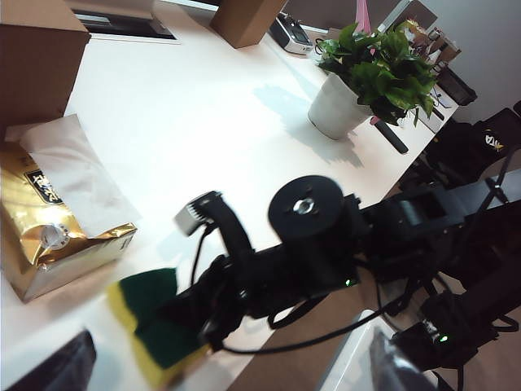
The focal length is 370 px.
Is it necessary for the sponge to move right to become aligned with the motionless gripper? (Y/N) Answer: Y.
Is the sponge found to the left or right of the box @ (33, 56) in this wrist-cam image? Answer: right
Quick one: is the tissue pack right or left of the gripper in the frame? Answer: left
